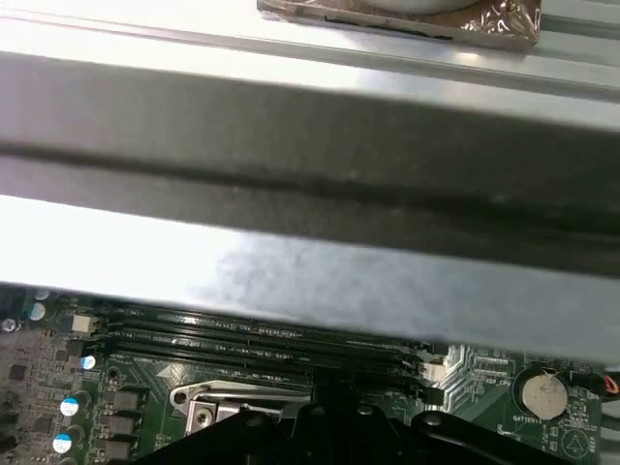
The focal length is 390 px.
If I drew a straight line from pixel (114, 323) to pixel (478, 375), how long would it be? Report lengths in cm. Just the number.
16.5
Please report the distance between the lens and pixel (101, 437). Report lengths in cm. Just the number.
16.8
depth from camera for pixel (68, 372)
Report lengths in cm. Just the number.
17.2
